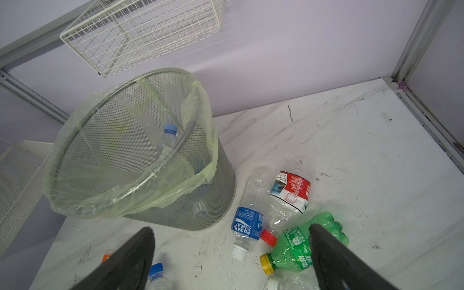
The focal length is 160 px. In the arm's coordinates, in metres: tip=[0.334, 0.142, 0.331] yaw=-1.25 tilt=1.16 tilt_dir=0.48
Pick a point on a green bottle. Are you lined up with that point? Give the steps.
Green bottle: at (293, 260)
Where the gripper would land if lowered straight down: (280, 265)
Offset right in the picture ≈ 0.025 m
Offset up in the picture ≈ 0.006 m
Picture right, in the arm's axes = (cos(yaw), sin(yaw)) = (cos(-1.25), sin(-1.25)) = (0.315, -0.949)
Picture up, in the arm's axes = (-sin(yaw), cos(yaw)) = (0.949, 0.315)
Move = offset right × picture right + offset up × picture up = 0.025 × (0.315, -0.949) + 0.006 × (0.949, 0.315) = (0.014, -0.022) m
New position = tip + move = (0.334, 0.142) + (0.014, -0.022) = (0.348, 0.120) m
Distance to move = √(0.014² + (-0.022)²) = 0.026 m
Lined up (within 0.02 m)? 0.026 ≥ 0.02, so no
